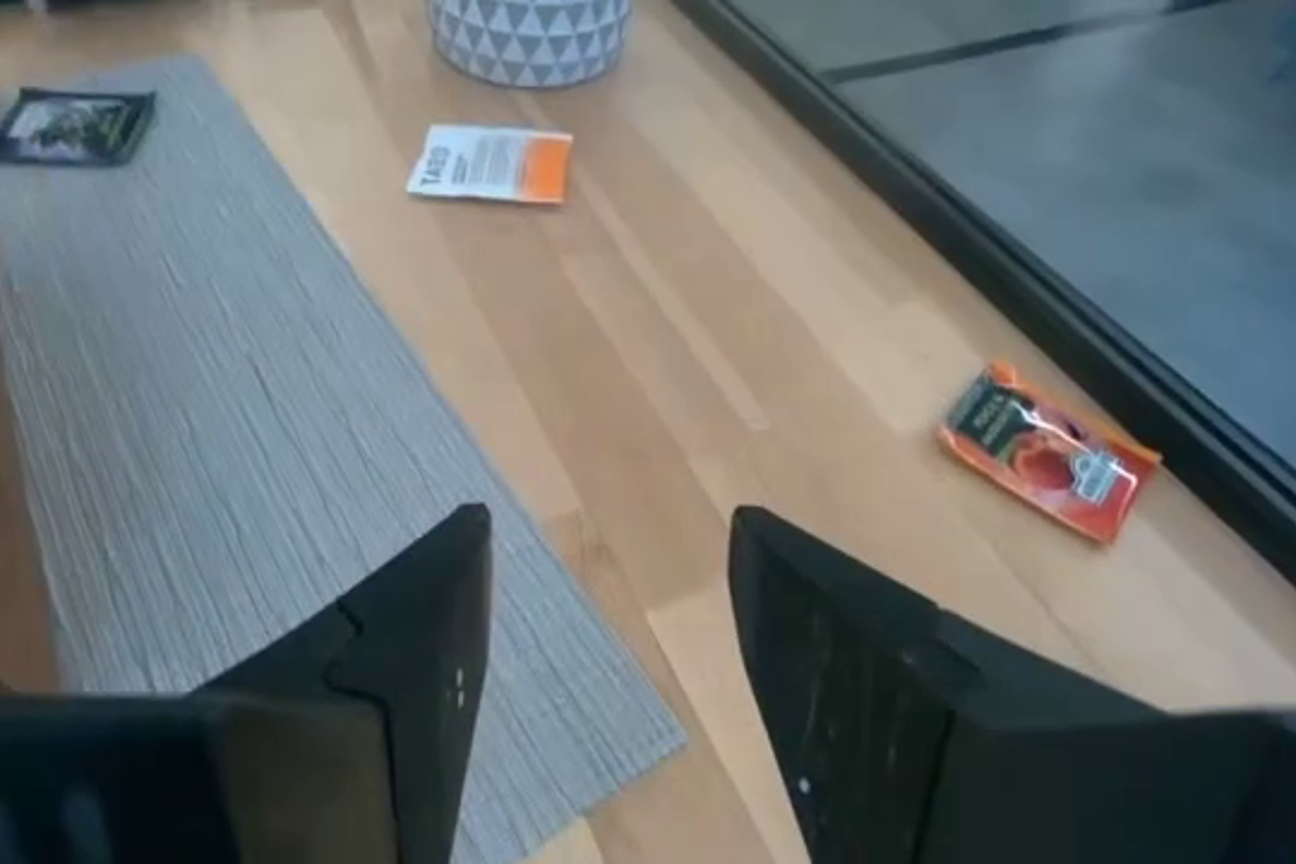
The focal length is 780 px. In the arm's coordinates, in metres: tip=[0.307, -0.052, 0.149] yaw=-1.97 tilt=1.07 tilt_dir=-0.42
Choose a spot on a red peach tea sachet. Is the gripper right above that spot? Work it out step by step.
Red peach tea sachet: pixel (1052, 454)
Where the gripper would land: (551, 838)
Gap right in the picture ≈ 0.213 m
Gap up in the picture ≈ 0.147 m
Picture right, in the arm's axes = (cos(yaw), sin(yaw)) = (cos(-1.97), sin(-1.97)) = (-0.389, -0.921)
Picture up, in the arm's axes = (-sin(yaw), cos(yaw)) = (0.921, -0.389)
Move = gap right × picture right + gap up × picture up = 0.213 × (-0.389, -0.921) + 0.147 × (0.921, -0.389) = (0.053, -0.253) m
New position = tip + move = (0.307, -0.052) + (0.053, -0.253) = (0.360, -0.305) m
Distance to move = √(0.053² + (-0.253)²) = 0.258 m
Lined up (within 0.02 m)? 0.258 ≥ 0.02, so no
